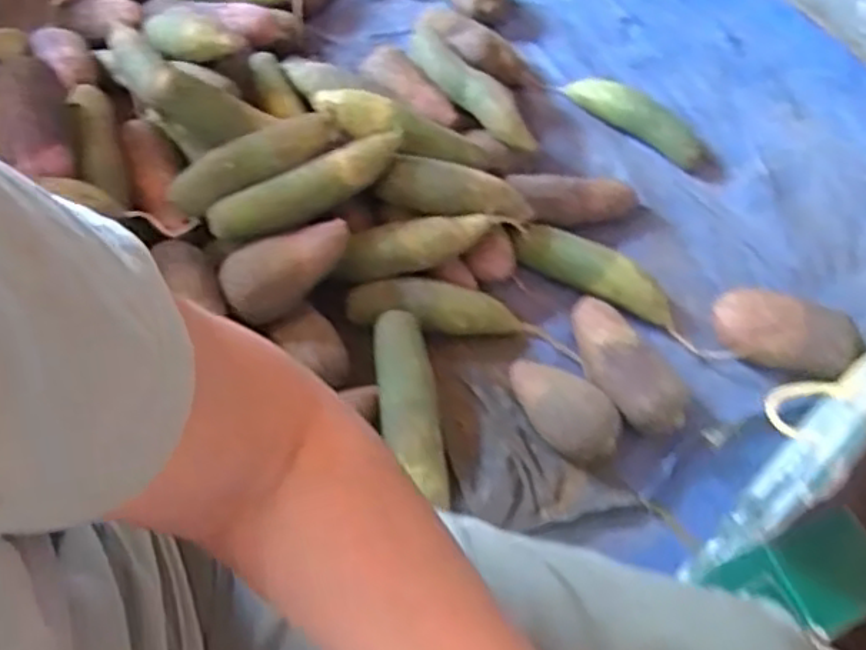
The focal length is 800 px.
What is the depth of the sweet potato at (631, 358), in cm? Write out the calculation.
Opposite edges: (575, 303), (682, 428)
True span ≈ 17.6 cm
Span in the image = √((682 − 575)² + (428 − 303)²) = 165 px
Distance from the camera = focal length × true span ÷ span in the image = 800 × 17.6 ÷ 165 = 85.3 cm
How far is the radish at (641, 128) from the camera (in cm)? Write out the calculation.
Opposite edges: (573, 81), (717, 166)
True span ≈ 23.0 cm
Span in the image = √((717 − 573)² + (166 − 81)²) = 167 px
Distance from the camera = focal length × true span ÷ span in the image = 800 × 23.0 ÷ 167 = 110.2 cm
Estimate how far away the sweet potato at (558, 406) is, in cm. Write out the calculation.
Opposite edges: (512, 363), (616, 453)
True span ≈ 14.2 cm
Span in the image = √((616 − 512)² + (453 − 363)²) = 138 px
Distance from the camera = focal length × true span ÷ span in the image = 800 × 14.2 ÷ 138 = 82.3 cm
